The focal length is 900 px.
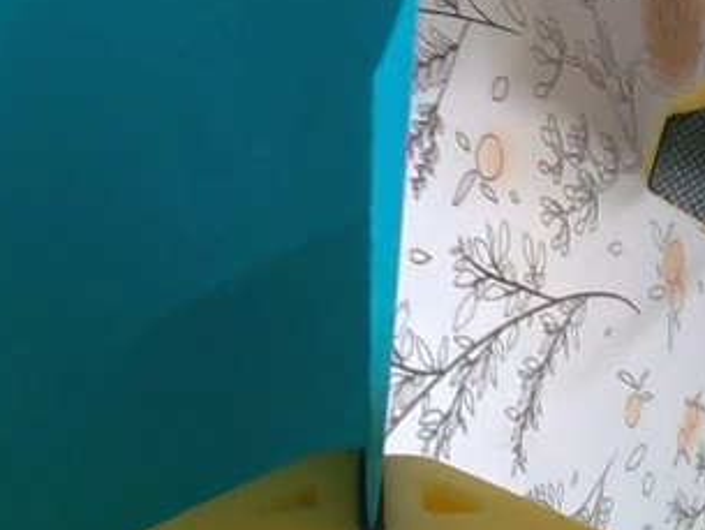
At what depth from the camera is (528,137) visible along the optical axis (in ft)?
0.597

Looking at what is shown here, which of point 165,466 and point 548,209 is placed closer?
point 165,466

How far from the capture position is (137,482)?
0.104 meters

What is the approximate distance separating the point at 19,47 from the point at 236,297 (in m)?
0.035

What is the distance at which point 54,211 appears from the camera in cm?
9.2

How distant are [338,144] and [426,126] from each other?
0.061 m

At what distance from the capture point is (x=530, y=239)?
0.184 metres

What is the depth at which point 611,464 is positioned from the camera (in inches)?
8.63

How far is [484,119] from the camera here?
6.66 inches

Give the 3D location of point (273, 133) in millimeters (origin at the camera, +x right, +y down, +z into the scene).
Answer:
(-8, -14, 97)

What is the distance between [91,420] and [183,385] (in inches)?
0.41

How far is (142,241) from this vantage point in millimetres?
97

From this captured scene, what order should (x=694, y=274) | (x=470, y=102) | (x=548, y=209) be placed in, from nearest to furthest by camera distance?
(x=470, y=102) → (x=548, y=209) → (x=694, y=274)

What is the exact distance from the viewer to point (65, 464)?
0.099 m

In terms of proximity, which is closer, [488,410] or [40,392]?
[40,392]

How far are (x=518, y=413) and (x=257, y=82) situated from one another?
4.39 inches

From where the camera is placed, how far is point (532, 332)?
0.187 m

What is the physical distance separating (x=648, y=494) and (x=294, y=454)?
6.20 inches

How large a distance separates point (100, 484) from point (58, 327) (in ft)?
0.062

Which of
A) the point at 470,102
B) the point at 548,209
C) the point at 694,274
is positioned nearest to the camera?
the point at 470,102

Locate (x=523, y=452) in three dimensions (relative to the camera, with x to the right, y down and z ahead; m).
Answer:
(0.035, 0.038, 0.188)

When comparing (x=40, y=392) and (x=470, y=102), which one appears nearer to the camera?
(x=40, y=392)

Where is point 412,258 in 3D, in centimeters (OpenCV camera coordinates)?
(1.0, -0.1, 15.5)
